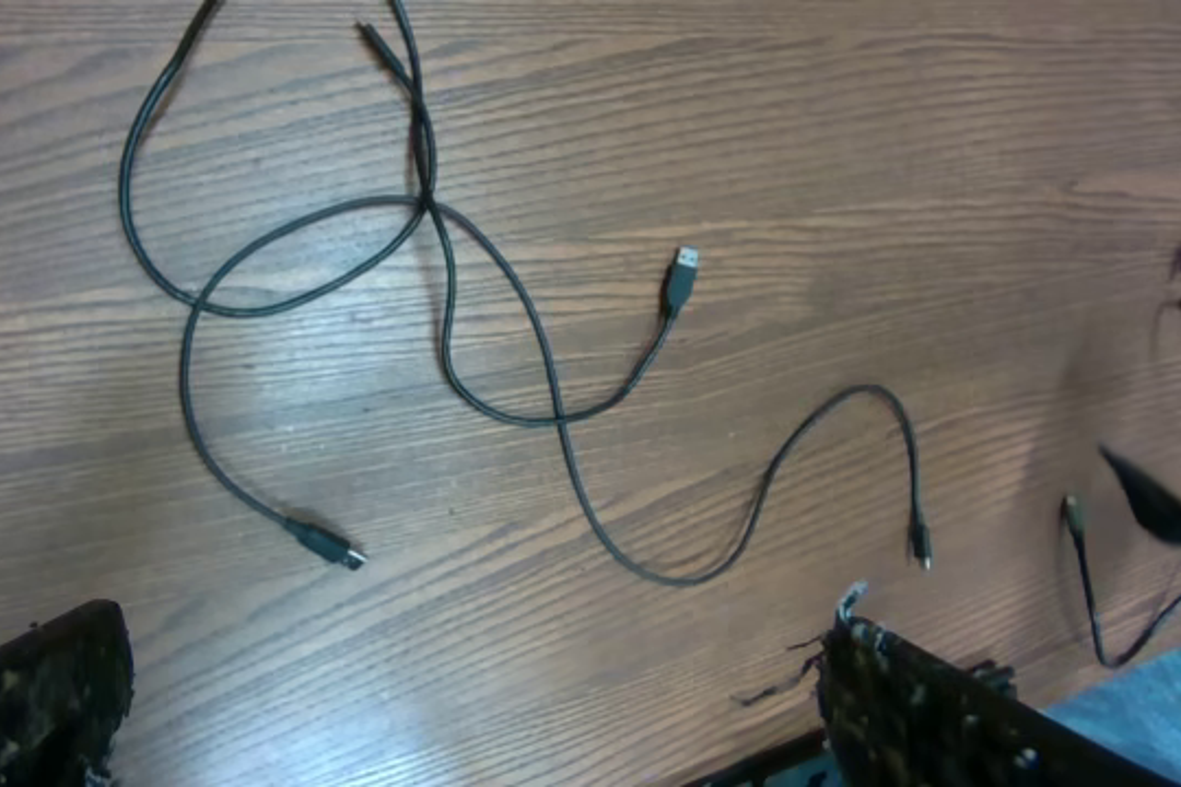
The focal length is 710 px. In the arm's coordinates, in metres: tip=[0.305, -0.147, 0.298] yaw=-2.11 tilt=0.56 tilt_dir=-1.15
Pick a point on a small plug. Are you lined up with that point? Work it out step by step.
Small plug: pixel (316, 536)
Where the gripper would land: (292, 452)
Error right in the image ≈ 0.012 m
Error up in the image ≈ -0.045 m
Image right, in the arm's axes = (cos(yaw), sin(yaw)) = (cos(-2.11), sin(-2.11)) = (-0.513, -0.858)
Image up, in the arm's axes = (-sin(yaw), cos(yaw)) = (0.858, -0.513)
Move = error right × image right + error up × image up = 0.012 × (-0.513, -0.858) + (-0.045) × (0.858, -0.513) = (-0.045, 0.013) m
New position = tip + move = (0.305, -0.147) + (-0.045, 0.013) = (0.260, -0.134) m
Length of the move = √((-0.045)² + 0.013²) = 0.047 m
Lined up (within 0.02 m)? 0.047 ≥ 0.02, so no
